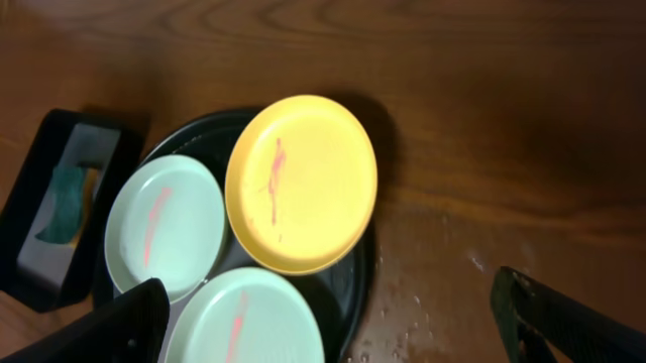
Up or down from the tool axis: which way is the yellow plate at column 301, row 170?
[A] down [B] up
[A] down
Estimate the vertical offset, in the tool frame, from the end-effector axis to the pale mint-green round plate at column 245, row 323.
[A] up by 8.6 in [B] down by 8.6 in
[B] down by 8.6 in
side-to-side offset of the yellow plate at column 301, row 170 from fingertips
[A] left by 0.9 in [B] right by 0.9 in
[A] left by 0.9 in
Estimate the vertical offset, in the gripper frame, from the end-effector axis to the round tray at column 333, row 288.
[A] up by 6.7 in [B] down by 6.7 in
[B] down by 6.7 in
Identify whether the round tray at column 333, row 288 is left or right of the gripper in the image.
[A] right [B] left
[A] right
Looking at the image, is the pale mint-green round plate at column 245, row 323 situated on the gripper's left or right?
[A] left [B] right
[A] left
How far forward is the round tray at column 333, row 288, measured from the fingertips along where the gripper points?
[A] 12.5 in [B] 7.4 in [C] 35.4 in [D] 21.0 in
[B] 7.4 in
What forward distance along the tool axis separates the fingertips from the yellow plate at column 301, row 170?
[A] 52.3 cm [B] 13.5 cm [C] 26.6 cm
[C] 26.6 cm
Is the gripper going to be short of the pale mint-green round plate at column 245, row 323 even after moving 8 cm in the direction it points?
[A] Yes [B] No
[A] Yes
